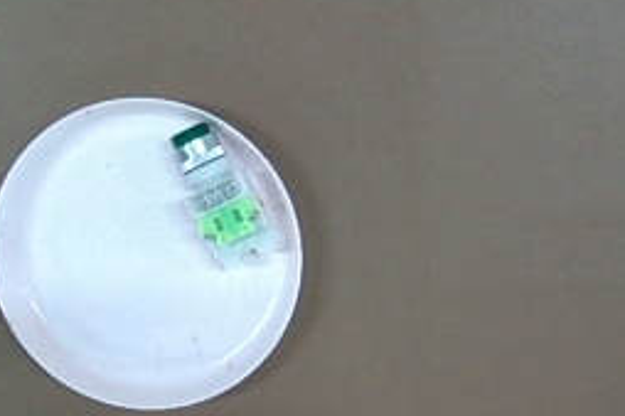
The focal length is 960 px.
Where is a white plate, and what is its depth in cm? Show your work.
Position in the image: (109, 284)
Edges: (145, 99), (145, 407)
Apparent size = 407 - 99 = 308 px
Physical size ≈ 18.3 cm
Distance = focal length × physical size / apparent size = 960 × 18.3 / 308 = 57.0 cm
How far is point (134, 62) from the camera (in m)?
0.56
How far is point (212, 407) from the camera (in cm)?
58.9
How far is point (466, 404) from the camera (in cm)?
58.4
